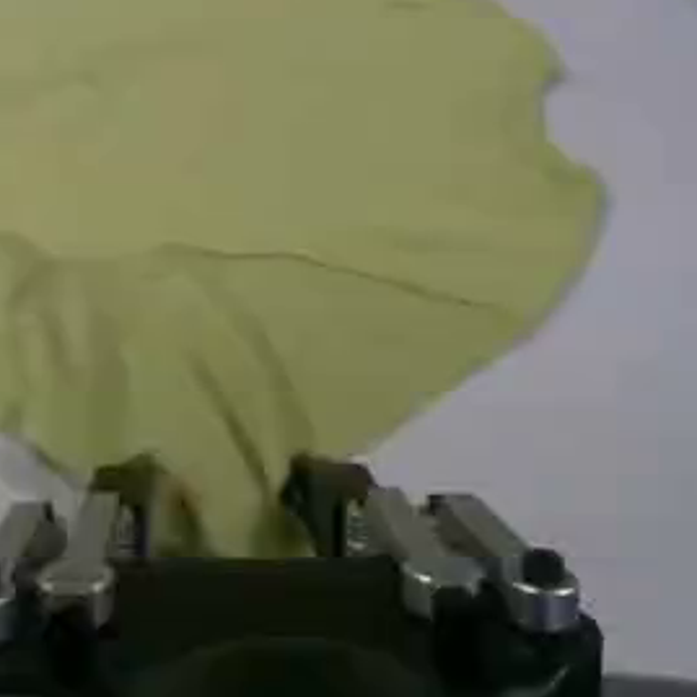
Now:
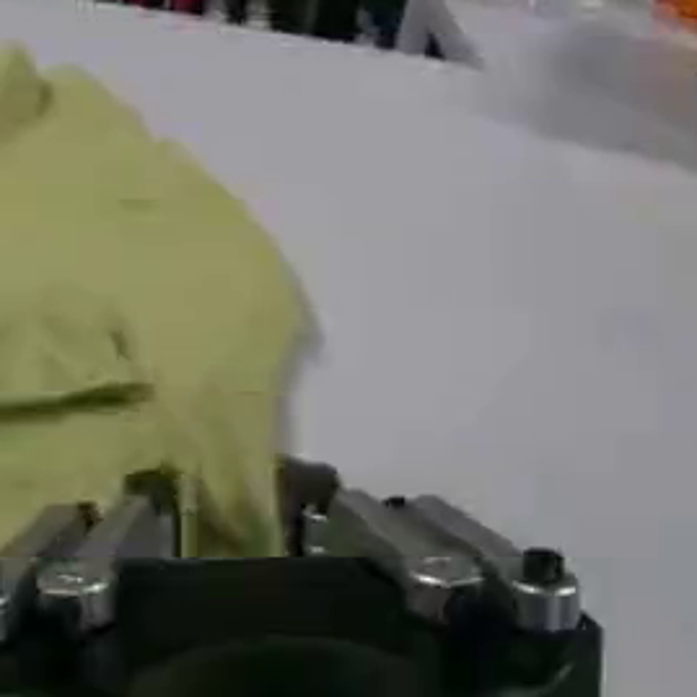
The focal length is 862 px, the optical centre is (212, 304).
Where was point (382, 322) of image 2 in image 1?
[676, 210]
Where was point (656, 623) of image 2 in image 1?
out of view
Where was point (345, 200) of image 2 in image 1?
[591, 98]
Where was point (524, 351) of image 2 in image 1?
out of view
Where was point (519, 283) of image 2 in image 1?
out of view
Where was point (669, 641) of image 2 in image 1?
out of view
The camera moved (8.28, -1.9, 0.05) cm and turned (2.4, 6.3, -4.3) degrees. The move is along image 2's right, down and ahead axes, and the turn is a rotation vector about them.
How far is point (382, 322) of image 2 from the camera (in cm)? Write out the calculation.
In image 1: (676, 210)
Lens distortion: small
With the camera's turn undone = (676, 210) rotated by (-2.4, -6.3, 4.3) degrees = (563, 280)
Disparity in x = 563 − 382 = 181 px
Pixels from centre = 563 − 212 = 351 px
Depth = (focal length × move right − pixels from centre × move ahead) / disparity = (862 × 8.28 − 351 × 0.05) / 181 = (7137.36 − 17.55) / 181 = 7119.81 / 181 = 39.3 cm
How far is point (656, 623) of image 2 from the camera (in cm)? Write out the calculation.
In image 1: out of view, so can't triangulate
Depth by eye ≈ 27.0 cm
